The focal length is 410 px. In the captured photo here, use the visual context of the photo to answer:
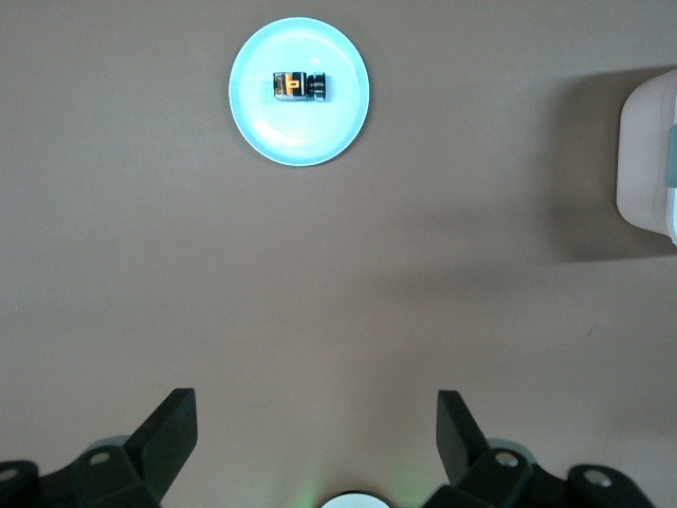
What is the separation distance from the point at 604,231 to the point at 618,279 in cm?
7.8

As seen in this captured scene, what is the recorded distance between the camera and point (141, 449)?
0.374 ft

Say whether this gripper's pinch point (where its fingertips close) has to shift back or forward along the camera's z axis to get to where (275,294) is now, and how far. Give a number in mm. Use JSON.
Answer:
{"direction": "forward", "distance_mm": 450}

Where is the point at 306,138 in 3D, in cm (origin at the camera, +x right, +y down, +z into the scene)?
(-4.9, -16.5, 56.2)

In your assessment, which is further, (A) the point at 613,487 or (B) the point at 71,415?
(B) the point at 71,415

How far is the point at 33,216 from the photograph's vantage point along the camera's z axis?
23.46 inches

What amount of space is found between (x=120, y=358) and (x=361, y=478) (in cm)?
43.7

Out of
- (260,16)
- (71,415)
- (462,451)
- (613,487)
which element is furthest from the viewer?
(71,415)

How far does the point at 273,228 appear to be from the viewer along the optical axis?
59.3cm

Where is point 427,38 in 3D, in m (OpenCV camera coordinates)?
(0.113, -0.289, 0.536)

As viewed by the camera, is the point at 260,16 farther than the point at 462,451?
Yes

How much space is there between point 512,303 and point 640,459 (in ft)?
1.149

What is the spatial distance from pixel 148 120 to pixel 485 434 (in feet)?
2.279

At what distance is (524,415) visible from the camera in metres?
0.647

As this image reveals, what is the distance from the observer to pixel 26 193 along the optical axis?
589 millimetres

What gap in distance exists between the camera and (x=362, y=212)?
0.585m

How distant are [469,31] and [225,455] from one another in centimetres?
73.4

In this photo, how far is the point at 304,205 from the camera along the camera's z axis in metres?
0.585

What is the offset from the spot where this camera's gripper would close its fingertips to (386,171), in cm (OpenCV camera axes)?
(7.3, -18.3, 40.9)

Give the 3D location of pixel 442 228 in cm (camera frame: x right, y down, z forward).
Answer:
(14.4, -4.4, 58.8)

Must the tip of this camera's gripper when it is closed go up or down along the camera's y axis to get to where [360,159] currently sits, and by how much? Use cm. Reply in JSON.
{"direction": "up", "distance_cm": 20.0}

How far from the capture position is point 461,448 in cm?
11.9

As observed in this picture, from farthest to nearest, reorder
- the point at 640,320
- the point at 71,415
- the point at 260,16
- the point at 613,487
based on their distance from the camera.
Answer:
the point at 71,415 > the point at 640,320 > the point at 260,16 > the point at 613,487

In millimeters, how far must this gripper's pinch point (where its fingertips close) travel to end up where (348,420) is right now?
531

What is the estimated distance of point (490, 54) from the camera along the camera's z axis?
0.538m

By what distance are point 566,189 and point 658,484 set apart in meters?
0.516

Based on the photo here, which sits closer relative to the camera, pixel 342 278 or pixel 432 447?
pixel 342 278
